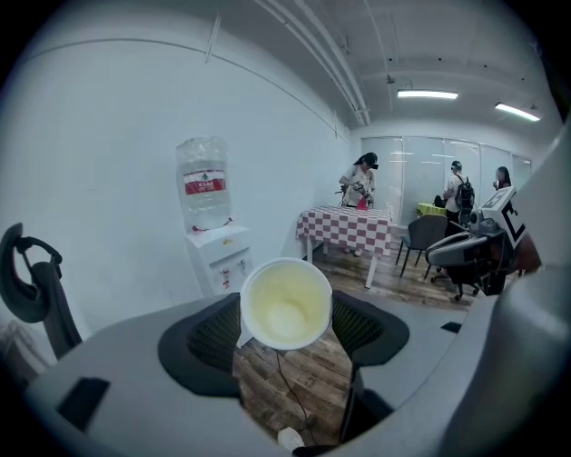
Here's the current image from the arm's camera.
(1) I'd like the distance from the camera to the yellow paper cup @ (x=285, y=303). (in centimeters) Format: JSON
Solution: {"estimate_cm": 10.2}
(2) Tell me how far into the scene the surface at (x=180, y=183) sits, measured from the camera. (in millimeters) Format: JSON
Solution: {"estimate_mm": 524}
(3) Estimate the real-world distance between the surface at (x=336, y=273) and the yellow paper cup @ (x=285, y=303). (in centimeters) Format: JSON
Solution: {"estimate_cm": 162.9}
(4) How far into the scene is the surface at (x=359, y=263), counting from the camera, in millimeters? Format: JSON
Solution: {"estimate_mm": 1681}
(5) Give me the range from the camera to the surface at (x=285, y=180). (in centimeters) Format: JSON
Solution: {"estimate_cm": 128.8}
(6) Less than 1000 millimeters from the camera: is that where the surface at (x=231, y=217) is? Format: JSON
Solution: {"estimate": true}
